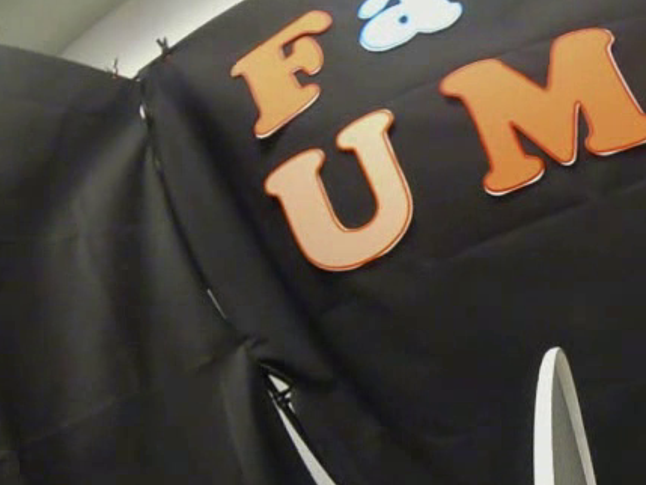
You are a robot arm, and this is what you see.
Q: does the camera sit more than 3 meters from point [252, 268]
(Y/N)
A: N.
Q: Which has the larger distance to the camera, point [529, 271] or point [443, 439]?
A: Point [443, 439].
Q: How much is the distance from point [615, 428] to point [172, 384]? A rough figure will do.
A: 1.06 meters.
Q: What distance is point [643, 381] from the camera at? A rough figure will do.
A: 0.84 meters.
